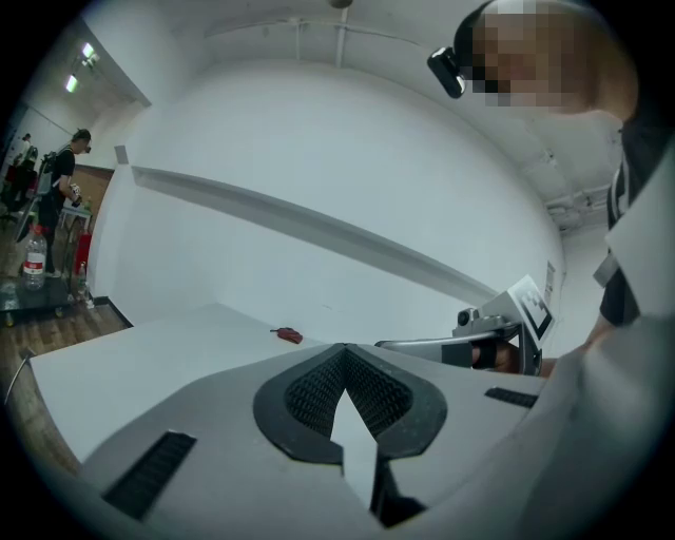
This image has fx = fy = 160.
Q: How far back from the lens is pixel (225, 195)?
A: It's about 79.5 centimetres away.
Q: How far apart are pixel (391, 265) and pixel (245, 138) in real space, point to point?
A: Best guess: 112.7 centimetres.
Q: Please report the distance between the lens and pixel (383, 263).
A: The depth is 83.2 centimetres.
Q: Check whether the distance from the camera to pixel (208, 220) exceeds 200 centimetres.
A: no
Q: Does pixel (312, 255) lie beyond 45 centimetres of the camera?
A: yes
